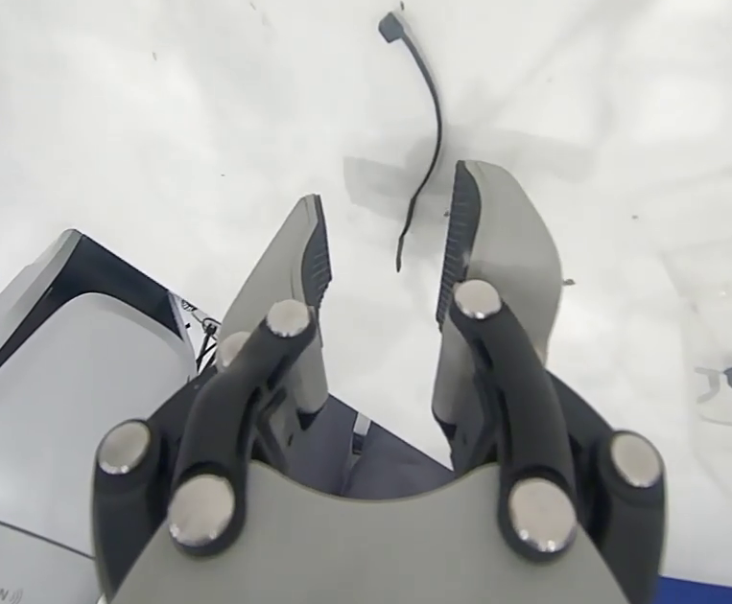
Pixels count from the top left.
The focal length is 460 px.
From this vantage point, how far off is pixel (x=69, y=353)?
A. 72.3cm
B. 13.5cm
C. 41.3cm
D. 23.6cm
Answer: C.
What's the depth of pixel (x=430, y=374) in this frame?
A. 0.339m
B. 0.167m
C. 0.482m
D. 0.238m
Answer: D.
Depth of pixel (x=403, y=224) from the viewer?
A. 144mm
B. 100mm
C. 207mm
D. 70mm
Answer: A.
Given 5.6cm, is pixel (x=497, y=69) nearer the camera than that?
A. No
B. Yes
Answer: A.
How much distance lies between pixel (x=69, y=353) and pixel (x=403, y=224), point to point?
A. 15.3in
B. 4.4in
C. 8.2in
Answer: A.
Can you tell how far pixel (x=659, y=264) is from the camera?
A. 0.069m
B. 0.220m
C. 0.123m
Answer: C.
